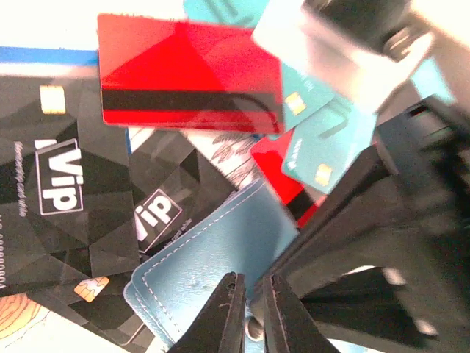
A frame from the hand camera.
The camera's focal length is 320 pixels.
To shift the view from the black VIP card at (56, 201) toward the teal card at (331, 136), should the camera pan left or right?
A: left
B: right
B
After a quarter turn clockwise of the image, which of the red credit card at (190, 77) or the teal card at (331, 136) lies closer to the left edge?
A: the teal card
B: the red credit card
A
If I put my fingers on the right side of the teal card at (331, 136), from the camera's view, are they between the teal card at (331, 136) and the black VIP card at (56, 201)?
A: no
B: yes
A
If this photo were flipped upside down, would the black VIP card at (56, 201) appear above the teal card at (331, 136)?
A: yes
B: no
A
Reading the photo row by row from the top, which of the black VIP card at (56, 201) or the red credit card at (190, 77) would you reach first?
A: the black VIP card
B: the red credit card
B
